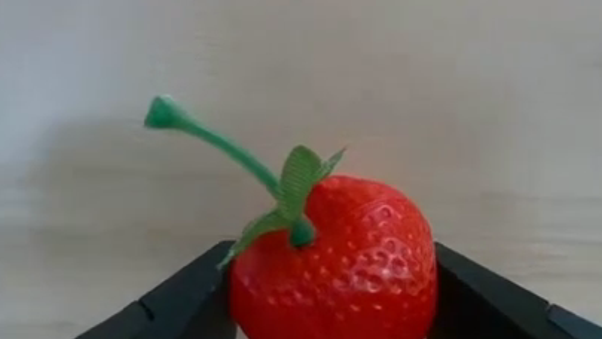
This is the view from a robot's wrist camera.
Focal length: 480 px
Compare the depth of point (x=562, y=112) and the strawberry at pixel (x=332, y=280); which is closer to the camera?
the strawberry at pixel (x=332, y=280)
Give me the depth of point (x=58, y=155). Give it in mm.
103 mm
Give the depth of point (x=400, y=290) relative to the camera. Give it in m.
0.083 m
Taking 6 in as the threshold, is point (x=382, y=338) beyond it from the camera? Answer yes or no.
no
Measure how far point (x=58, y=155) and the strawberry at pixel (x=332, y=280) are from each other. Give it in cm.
6.5 cm
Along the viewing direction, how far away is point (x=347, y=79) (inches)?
4.1 in
